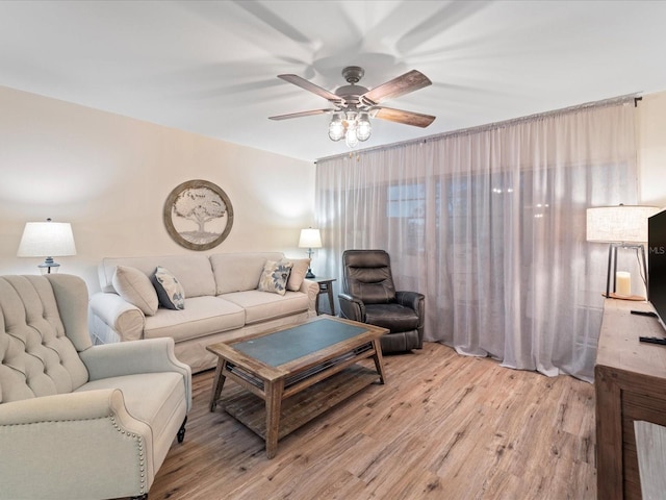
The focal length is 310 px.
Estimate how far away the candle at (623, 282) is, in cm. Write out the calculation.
Endpoints: (623, 271), (623, 296)
Real span ≈ 20.0 cm
Span in the image = 296 - 271 = 25 px
Distance from the camera = focal length · real span / span in the image = 310 · 20.0 / 25 = 248.0 cm
